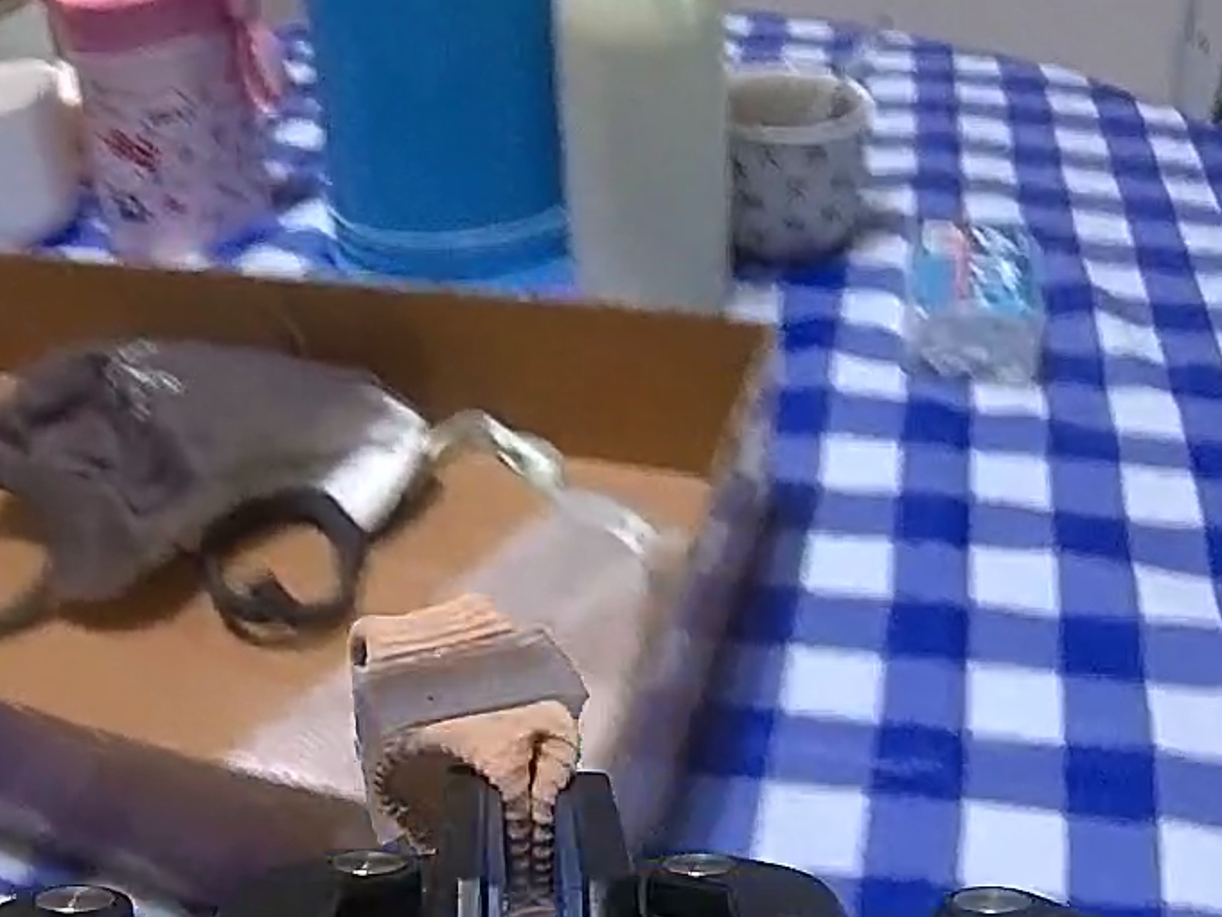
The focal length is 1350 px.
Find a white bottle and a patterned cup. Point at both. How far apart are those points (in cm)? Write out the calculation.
White bottle: pixel (640, 13), depth ≈ 47.3 cm
Patterned cup: pixel (800, 133), depth ≈ 54.4 cm
Gap in the image plane ≈ 7.8 cm
Depth gap = 54.4 − 47.3 = 7.1 cm
Distance = √(gap in the image plane² + depth gap²) = √(7.8² + 7.1²) = 10.5 cm
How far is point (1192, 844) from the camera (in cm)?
32.1
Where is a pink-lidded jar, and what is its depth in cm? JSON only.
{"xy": [162, 29], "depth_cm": 57.3}
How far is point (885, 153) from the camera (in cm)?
67.7
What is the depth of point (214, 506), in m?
0.43
